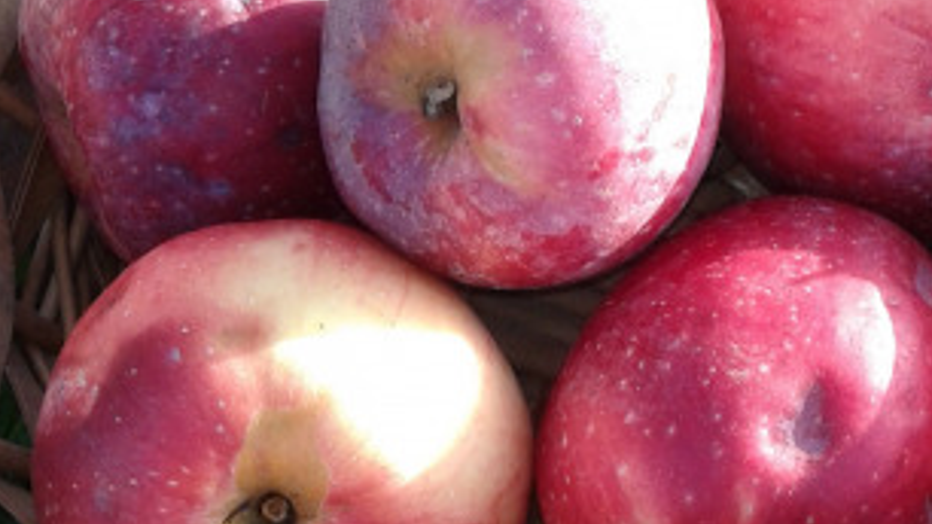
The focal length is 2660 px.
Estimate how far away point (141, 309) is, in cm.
42.5
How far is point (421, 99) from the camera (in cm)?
42.1
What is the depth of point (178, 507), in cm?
42.1
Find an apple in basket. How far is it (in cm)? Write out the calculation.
Position in the image: (281, 464)
Edges: (38, 440), (525, 488)
Size in the image = sqrt((525 - 38)^2 + (488 - 440)^2) = 489 px
Physical size ≈ 7.8 cm
Distance = focal length * physical size / size in the image = 2660 * 7.8 / 489 = 42.4 cm
